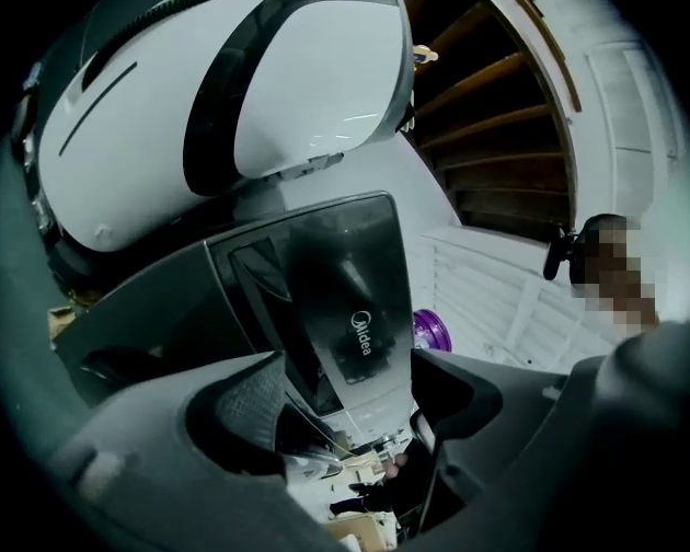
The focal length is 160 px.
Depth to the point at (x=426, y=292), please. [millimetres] Depth: 3168 mm.
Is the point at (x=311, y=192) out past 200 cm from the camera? No.
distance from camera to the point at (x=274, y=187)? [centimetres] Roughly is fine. Depth: 125 cm.
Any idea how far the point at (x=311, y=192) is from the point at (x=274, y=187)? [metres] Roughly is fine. approx 0.32 m
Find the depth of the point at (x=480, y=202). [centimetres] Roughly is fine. 129 cm or so.
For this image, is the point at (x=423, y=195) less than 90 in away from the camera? Yes.
